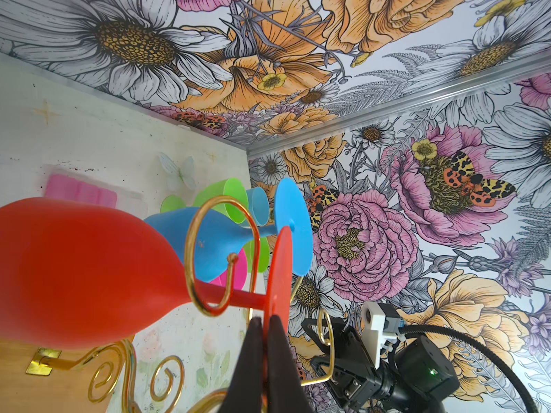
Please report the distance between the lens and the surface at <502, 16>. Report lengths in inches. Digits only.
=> 17.1
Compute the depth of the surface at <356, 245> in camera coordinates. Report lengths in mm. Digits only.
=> 785
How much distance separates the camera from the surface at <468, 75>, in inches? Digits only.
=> 24.6
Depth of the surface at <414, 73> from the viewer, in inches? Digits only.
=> 22.7
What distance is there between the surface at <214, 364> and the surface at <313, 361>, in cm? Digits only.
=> 31.2
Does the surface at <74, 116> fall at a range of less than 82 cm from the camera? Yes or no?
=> yes
